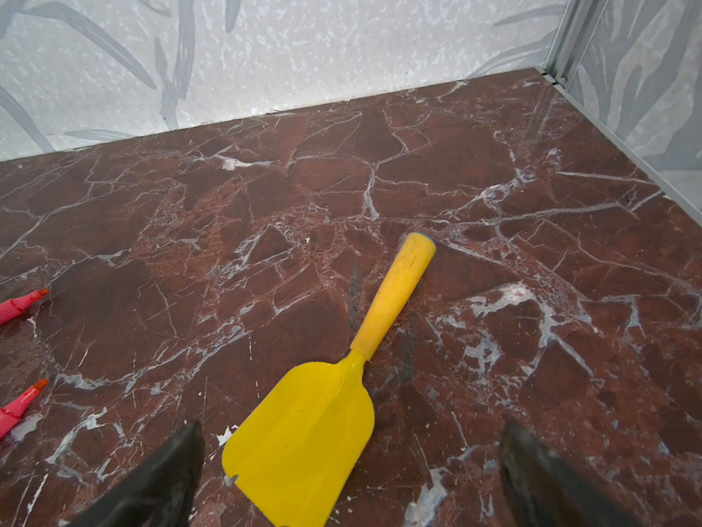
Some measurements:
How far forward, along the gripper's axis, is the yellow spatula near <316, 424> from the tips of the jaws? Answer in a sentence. Counting only the direction the gripper points, the yellow spatula near <316, 424> is ahead of the jaw tips by 6.7cm.
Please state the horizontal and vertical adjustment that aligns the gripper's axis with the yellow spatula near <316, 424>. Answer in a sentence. Aligning the claw with the yellow spatula near <316, 424> in the end effector's frame takes 1.9cm left and 8.5cm down.
